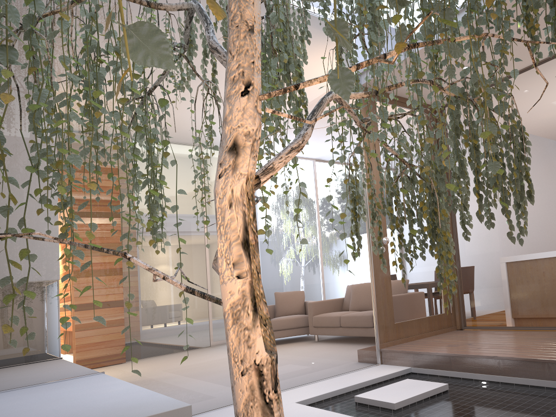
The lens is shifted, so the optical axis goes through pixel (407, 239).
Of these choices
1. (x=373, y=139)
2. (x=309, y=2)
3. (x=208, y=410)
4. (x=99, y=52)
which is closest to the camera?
(x=373, y=139)

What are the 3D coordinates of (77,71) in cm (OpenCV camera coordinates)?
(-106, -53, 145)

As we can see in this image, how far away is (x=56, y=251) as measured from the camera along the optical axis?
2.59 m

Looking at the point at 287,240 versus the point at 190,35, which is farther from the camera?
the point at 287,240

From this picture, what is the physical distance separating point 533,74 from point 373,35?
356 cm

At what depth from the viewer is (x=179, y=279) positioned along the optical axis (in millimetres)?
3021

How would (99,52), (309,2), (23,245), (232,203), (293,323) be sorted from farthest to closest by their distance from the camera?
(293,323) → (23,245) → (309,2) → (99,52) → (232,203)

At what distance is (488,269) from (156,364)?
302cm

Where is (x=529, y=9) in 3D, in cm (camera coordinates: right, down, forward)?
(34, -66, 131)

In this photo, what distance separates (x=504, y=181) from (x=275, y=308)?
101 inches

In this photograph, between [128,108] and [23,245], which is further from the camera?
[23,245]

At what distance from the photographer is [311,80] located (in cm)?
98

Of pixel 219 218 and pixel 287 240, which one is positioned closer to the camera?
pixel 219 218

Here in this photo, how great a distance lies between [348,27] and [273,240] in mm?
3172

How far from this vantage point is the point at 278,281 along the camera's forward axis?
3.51 metres

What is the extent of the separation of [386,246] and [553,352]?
1837 mm

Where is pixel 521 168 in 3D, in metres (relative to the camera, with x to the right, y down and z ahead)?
(0.36, -0.23, 1.46)

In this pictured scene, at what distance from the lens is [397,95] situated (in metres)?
4.64

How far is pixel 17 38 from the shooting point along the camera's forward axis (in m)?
1.02

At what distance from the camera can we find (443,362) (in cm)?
357

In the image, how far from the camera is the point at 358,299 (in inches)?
158

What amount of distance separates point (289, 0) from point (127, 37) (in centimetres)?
170

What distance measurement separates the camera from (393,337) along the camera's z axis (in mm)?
4237
